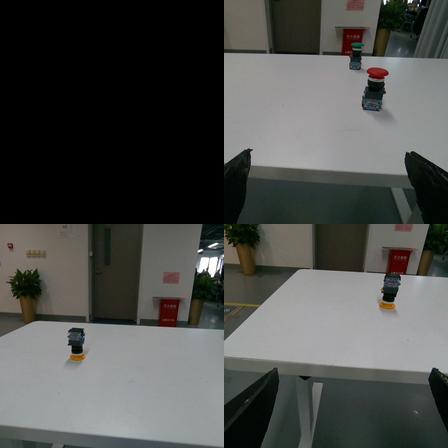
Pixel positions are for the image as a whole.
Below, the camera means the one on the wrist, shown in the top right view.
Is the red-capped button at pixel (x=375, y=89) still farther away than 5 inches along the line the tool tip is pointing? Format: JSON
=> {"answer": true}
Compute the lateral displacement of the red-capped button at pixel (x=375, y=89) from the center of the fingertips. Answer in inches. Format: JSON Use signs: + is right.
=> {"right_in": 4.4}
